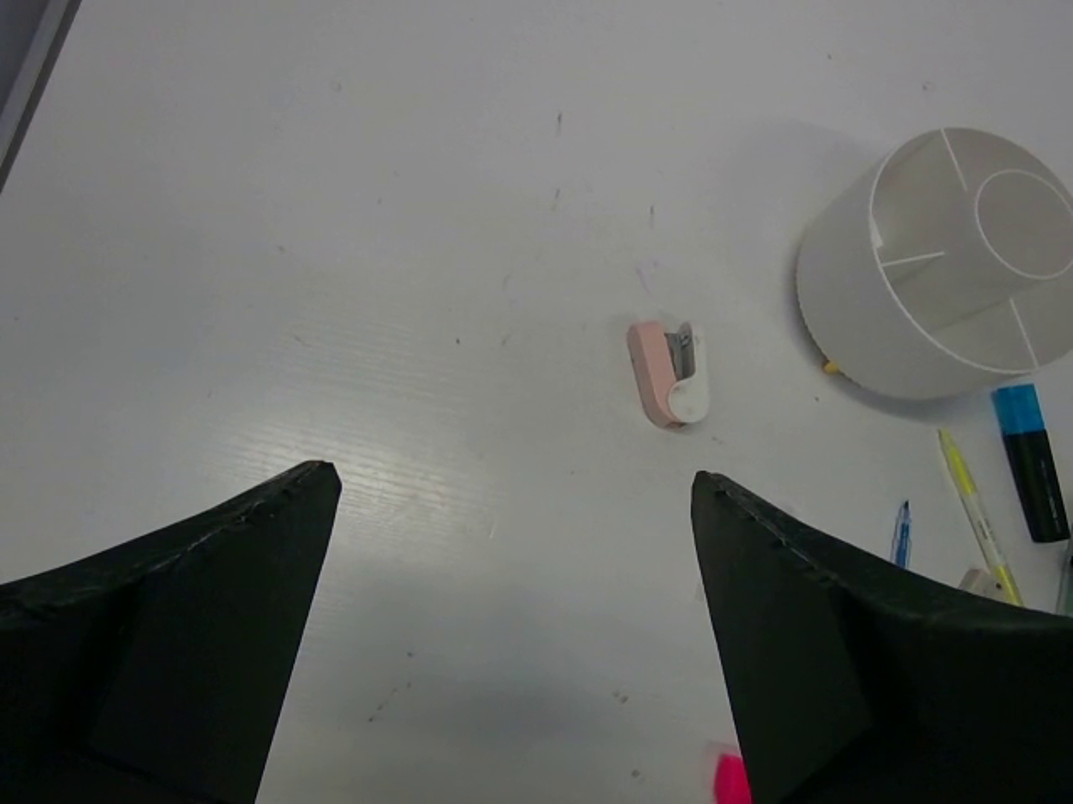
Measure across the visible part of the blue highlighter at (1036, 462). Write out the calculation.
Actual size ≈ 2.5 cm
Edge pixels: (1012, 469), (1052, 459)
Size in the image = √((1052 − 1012)² + (469 − 459)²) = 41 px
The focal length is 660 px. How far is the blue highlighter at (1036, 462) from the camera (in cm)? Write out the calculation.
Depth = focal length × actual size ÷ size in the image = 660 × 2.5 ÷ 41 = 40.2 cm
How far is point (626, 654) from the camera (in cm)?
36.8
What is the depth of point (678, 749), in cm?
36.3
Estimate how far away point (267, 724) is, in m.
0.116
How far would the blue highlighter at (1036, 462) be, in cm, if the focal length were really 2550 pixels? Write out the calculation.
Depth = focal length × actual size ÷ size in the image = 2550 × 2.5 ÷ 41 = 155.5 cm
